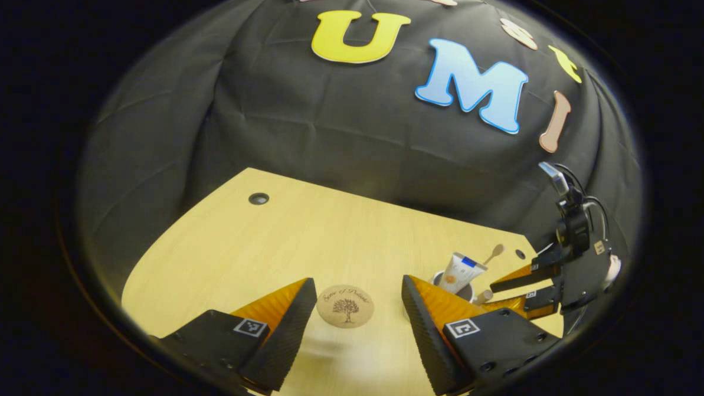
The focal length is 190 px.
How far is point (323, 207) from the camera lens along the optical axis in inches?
21.98

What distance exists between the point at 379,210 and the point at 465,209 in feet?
1.358

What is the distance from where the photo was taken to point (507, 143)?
529 mm

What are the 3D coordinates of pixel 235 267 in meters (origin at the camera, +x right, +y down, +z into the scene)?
(-0.249, 0.166, 0.318)

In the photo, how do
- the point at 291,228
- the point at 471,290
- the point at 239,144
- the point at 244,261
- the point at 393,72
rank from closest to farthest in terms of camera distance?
the point at 471,290, the point at 244,261, the point at 291,228, the point at 393,72, the point at 239,144

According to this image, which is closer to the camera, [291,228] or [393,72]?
[291,228]

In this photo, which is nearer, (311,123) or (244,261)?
(244,261)

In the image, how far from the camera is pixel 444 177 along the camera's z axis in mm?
670

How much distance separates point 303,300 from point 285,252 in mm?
308

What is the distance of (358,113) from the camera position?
2.119ft

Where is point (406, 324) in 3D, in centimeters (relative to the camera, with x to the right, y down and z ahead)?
(10.2, 28.6, 27.8)

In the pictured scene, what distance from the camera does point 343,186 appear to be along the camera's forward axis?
0.764 meters

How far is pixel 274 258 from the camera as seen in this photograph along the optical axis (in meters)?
0.370

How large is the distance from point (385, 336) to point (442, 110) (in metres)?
0.790

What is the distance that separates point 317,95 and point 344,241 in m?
0.623

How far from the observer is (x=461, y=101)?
0.532 meters

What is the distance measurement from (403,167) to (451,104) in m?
0.350

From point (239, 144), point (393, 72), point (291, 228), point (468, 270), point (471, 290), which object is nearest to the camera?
point (468, 270)

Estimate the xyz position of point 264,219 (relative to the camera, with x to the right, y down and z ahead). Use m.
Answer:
(-0.235, 0.066, 0.460)

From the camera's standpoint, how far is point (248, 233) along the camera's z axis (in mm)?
406

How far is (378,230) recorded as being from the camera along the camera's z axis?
0.517 metres

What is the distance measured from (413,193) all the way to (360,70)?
0.611 meters
